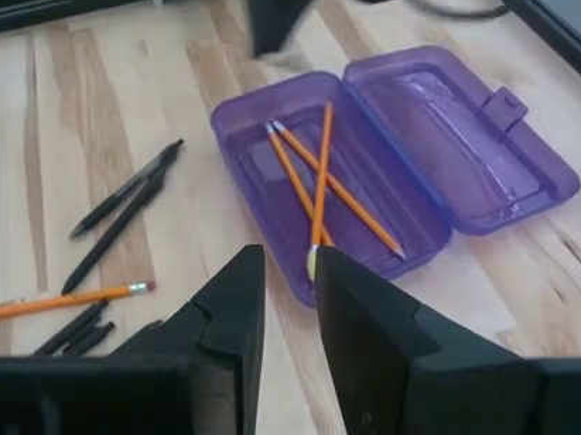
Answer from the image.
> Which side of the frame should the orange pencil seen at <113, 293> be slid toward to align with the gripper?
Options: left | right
right
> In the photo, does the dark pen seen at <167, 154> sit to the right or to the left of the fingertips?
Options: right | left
left
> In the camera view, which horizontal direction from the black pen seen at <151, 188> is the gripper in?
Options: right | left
right
